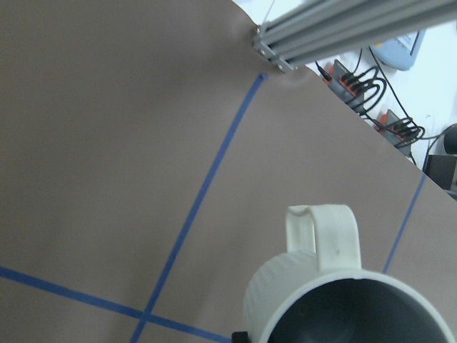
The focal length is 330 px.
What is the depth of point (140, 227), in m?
0.41
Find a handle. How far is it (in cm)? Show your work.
Position in the image: (323, 230)
Edge pixels: (322, 205), (324, 269)
Span in the image = sqrt((324 - 322)^2 + (269 - 205)^2) = 64 px
Real span: about 2.5 cm
Distance from the camera = focal length * real span / span in the image = 330 * 2.5 / 64 = 12.9 cm
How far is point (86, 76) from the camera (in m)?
0.36
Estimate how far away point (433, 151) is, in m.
0.81
